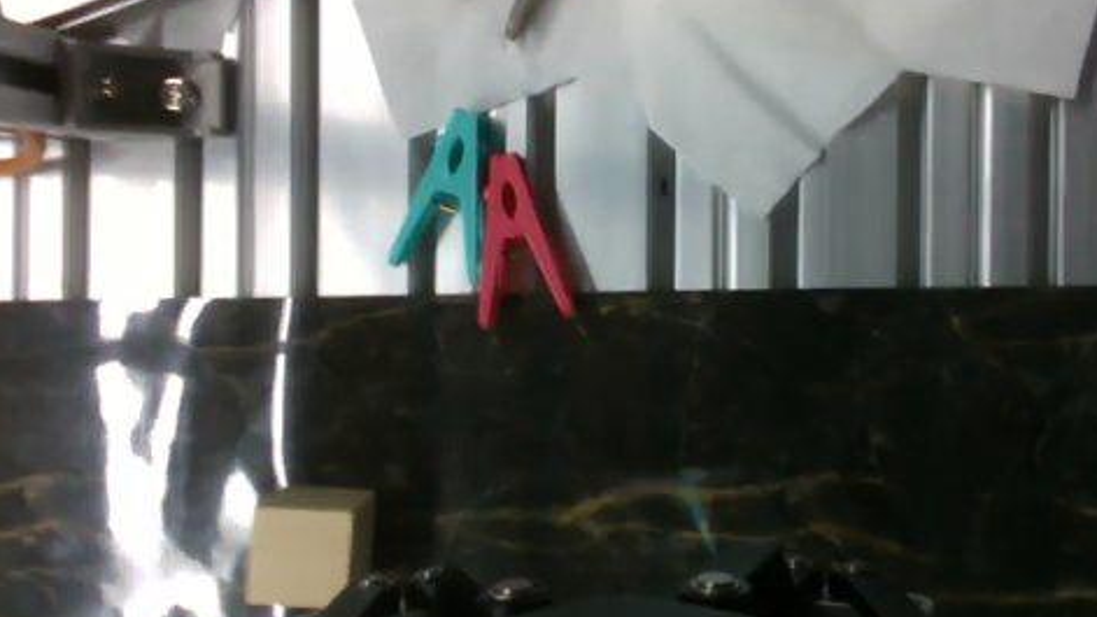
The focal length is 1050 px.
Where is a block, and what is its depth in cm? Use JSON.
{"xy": [313, 522], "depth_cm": 32.1}
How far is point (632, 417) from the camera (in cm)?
34.3
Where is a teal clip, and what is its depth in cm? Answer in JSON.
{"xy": [453, 182], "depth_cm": 33.7}
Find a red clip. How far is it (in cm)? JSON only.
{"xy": [515, 224], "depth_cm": 33.4}
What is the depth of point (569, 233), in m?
0.346
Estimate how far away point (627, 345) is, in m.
0.343
